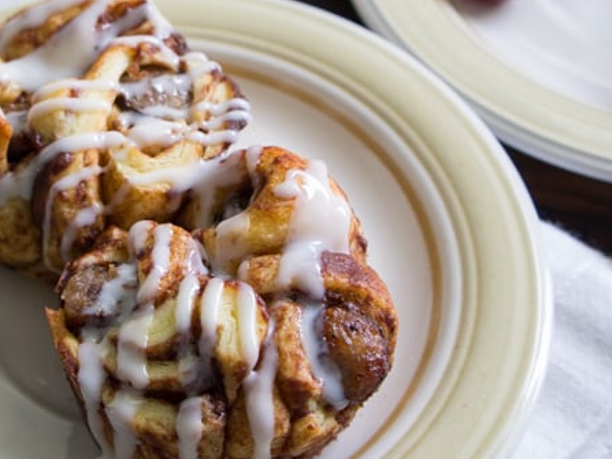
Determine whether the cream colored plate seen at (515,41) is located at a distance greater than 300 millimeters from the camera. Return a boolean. true
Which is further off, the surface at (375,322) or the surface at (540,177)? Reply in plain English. Probably the surface at (540,177).
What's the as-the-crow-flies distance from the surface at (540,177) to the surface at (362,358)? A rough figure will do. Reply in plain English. It comes to 110 millimeters.
